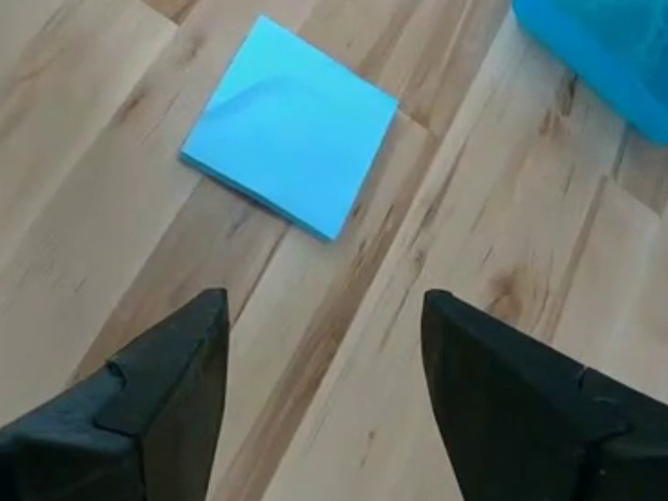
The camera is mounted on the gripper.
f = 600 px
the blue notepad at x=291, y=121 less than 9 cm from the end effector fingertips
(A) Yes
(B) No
(B) No
